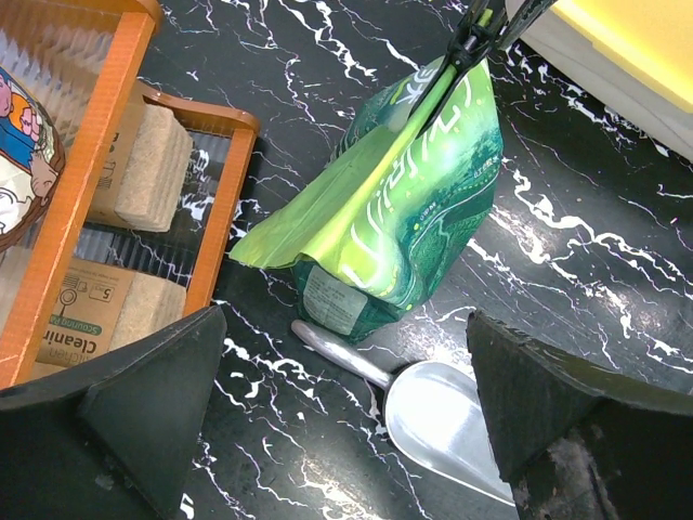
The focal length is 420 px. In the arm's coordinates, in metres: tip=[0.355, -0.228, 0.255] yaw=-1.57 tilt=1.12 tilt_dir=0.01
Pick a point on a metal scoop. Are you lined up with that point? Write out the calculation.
Metal scoop: at (434, 419)
Where the gripper would land if lowered straight down: (346, 350)
Gap right in the image ≈ 0.076 m
Gap up in the image ≈ -0.056 m
Image right, in the arm's axes = (cos(yaw), sin(yaw)) = (cos(-1.57), sin(-1.57)) = (0.001, -1.000)
Image up, in the arm's axes = (-sin(yaw), cos(yaw)) = (1.000, 0.001)
Move = gap right × image right + gap up × image up = 0.076 × (0.001, -1.000) + (-0.056) × (1.000, 0.001) = (-0.056, -0.076) m
Target = tip + move = (0.355, -0.228) + (-0.056, -0.076) = (0.299, -0.304) m
Distance to move = √((-0.056)² + (-0.076)²) = 0.094 m
Lined up (within 0.02 m)? 0.094 ≥ 0.02, so no
